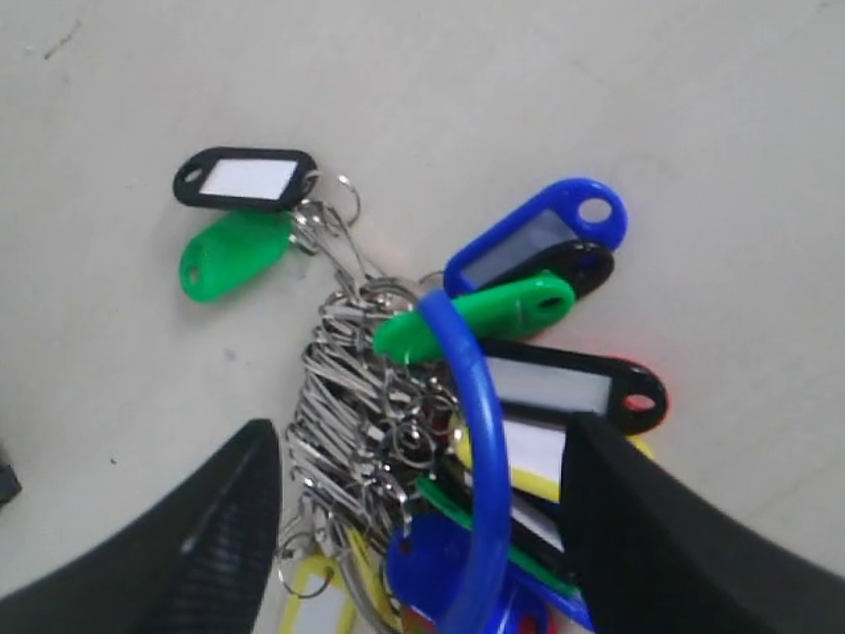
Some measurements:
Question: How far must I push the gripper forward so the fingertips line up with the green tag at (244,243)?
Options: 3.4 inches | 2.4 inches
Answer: 3.4 inches

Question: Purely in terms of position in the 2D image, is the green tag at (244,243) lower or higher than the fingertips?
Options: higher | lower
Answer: higher

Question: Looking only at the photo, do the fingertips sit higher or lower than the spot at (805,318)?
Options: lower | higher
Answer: lower

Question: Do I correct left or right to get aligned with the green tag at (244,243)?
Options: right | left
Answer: left

